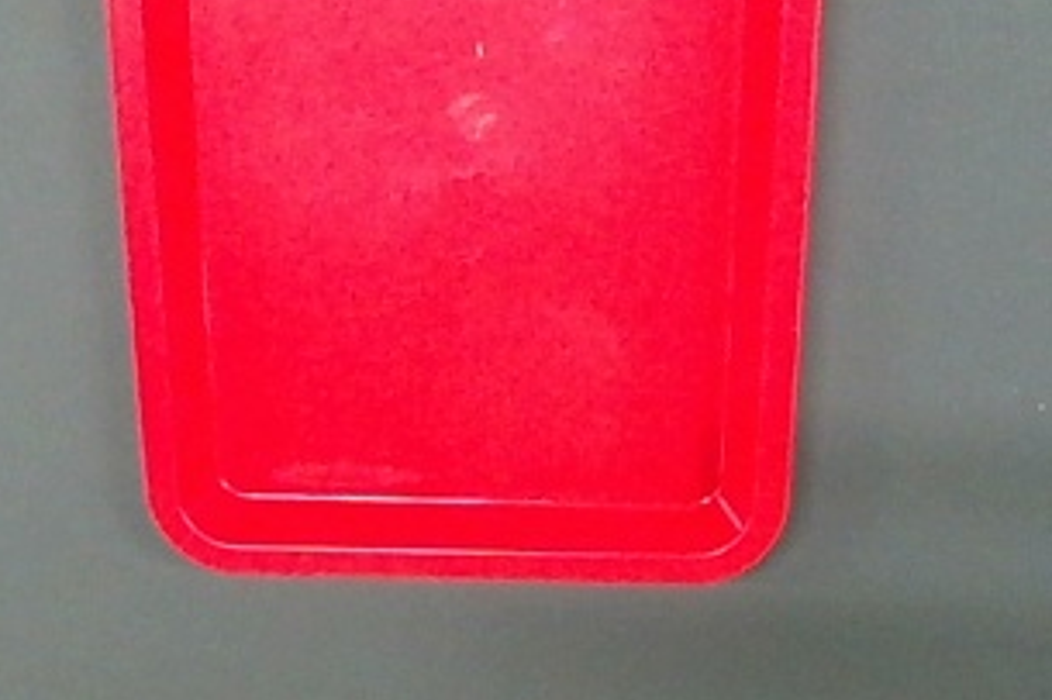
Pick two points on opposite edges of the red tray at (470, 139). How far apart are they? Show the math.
Actual size ≈ 26.7 cm
Edge pixels: (118, 139), (812, 139)
Size in pixels = 812 - 118 = 694 px
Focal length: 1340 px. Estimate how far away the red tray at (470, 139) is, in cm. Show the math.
Distance from the camera = focal length * actual size / size in pixels = 1340 * 26.7 / 694 = 51.6 cm
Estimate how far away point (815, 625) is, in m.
0.58
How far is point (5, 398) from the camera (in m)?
0.58
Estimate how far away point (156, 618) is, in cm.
60.5
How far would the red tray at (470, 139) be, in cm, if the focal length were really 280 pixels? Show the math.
Distance from the camera = focal length * actual size / size in pixels = 280 * 26.7 / 694 = 10.8 cm
